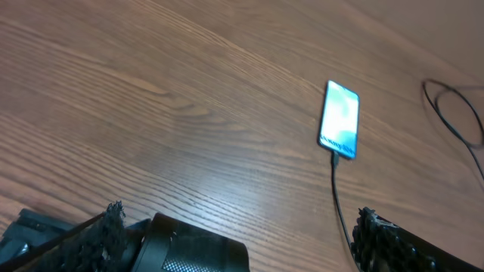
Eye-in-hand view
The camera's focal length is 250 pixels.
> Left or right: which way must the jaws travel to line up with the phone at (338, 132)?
Right.
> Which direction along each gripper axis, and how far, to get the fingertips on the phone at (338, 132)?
17.2 cm to the right / 11.6 cm down / 32.9 cm forward.
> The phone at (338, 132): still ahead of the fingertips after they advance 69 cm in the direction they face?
No.
